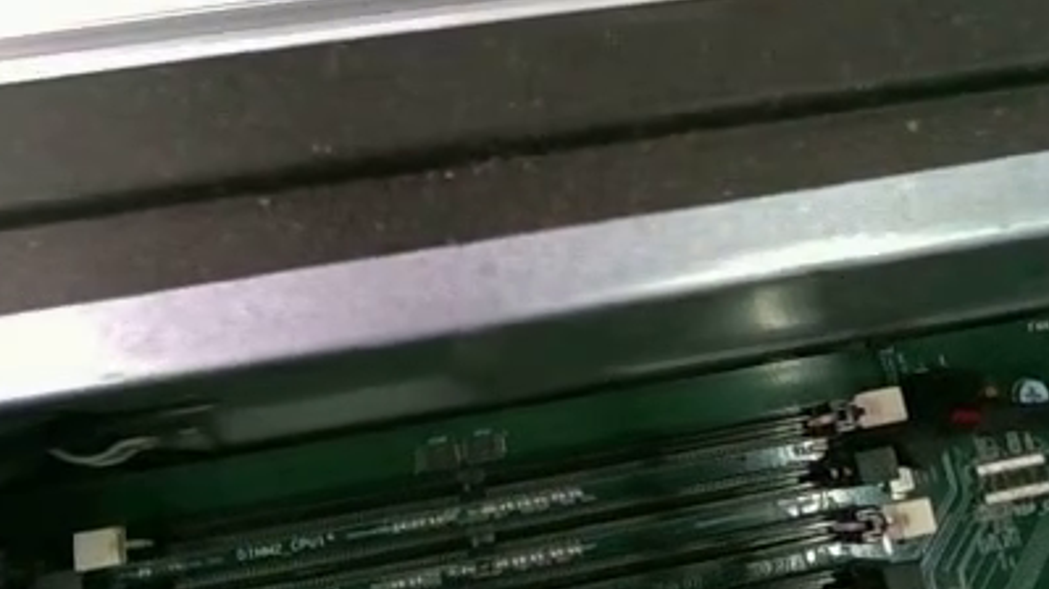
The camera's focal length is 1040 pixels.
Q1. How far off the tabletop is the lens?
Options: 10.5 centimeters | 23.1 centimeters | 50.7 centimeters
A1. 23.1 centimeters

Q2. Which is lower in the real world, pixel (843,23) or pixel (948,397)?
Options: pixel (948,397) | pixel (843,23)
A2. pixel (948,397)

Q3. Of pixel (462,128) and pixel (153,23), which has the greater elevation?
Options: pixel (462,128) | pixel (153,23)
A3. pixel (462,128)

